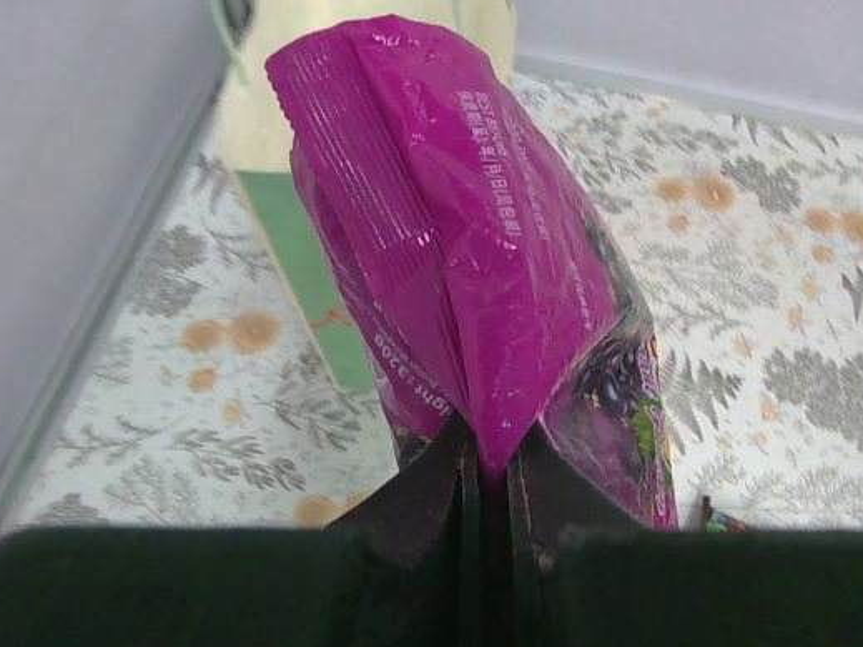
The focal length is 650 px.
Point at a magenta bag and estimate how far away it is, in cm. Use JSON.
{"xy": [496, 303], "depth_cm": 11.0}
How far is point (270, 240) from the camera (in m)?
0.328
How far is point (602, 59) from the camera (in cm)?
68.4
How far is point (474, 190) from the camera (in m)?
0.115
